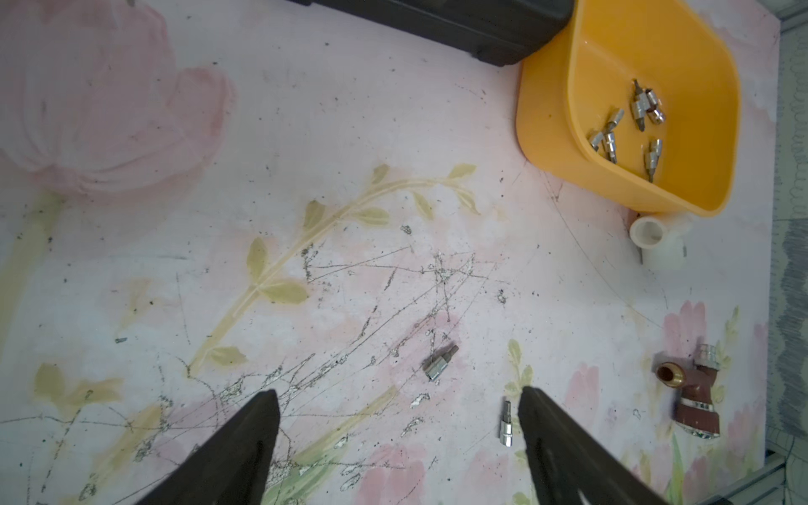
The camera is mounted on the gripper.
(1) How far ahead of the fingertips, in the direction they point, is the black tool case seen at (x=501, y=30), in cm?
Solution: About 18.7 cm.
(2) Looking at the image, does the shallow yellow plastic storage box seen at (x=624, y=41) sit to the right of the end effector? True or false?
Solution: True
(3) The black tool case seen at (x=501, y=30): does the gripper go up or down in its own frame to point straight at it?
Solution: In the gripper's frame, pointing straight at the black tool case seen at (x=501, y=30) requires the gripper to move up.
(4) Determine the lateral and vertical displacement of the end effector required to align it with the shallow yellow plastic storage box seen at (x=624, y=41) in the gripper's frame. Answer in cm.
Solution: The gripper should go 22.8 cm right and 13.2 cm up.
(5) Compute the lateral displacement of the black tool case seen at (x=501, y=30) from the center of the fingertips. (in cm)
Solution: Should be 7.4 cm right.
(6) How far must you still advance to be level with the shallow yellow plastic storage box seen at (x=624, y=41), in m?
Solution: Roughly 0.279 m.
